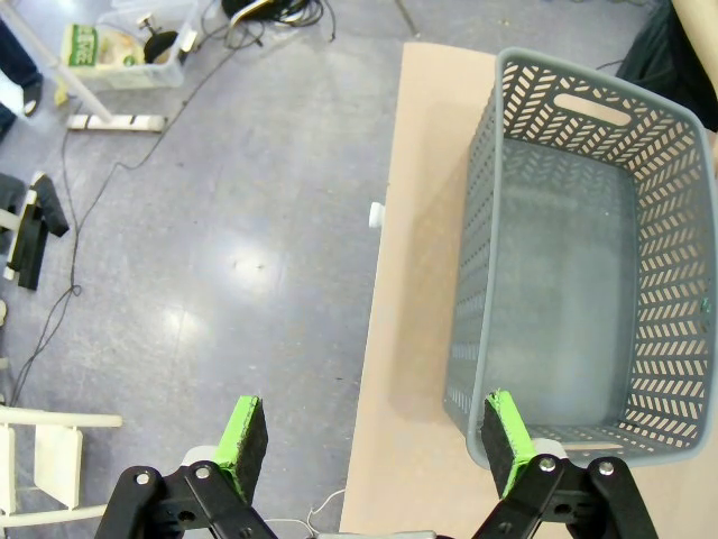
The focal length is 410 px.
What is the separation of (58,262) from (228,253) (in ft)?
2.42

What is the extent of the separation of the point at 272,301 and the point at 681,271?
1.10 metres

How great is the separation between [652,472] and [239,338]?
1.12 meters

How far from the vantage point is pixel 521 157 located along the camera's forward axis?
382mm

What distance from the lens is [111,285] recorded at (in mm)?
1247

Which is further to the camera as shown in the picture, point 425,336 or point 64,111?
point 64,111

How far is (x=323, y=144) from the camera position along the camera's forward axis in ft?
4.30

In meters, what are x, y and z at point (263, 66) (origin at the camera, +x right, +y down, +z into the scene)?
(-0.364, -0.776, 1.372)

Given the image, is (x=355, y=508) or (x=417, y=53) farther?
(x=417, y=53)

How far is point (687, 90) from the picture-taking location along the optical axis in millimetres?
494

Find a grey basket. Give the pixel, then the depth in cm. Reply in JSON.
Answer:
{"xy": [561, 225], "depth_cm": 37.0}

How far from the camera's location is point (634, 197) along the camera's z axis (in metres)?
0.38

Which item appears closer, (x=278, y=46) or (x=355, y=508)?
(x=355, y=508)

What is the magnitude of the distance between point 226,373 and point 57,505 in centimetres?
104.1

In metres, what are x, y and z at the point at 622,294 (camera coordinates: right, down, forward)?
(0.269, 0.022, 0.359)

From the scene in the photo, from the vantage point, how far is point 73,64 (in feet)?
3.90

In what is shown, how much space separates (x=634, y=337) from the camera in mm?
351

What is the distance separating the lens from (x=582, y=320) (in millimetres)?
355
